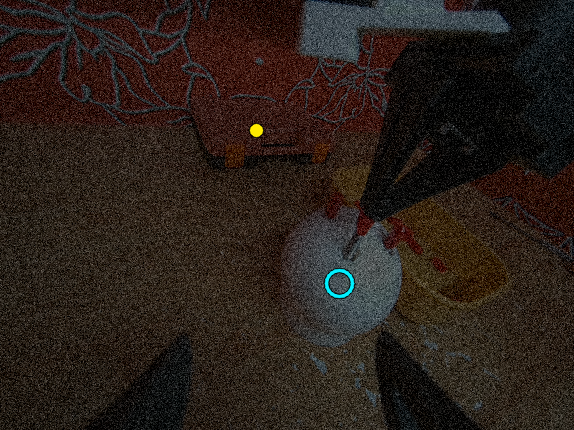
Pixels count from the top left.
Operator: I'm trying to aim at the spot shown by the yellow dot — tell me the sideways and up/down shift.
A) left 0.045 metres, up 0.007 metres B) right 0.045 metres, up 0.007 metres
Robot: A)
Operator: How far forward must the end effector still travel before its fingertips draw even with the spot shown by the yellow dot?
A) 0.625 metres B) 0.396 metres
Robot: B)
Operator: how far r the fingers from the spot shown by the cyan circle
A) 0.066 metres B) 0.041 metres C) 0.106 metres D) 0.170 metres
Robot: C)
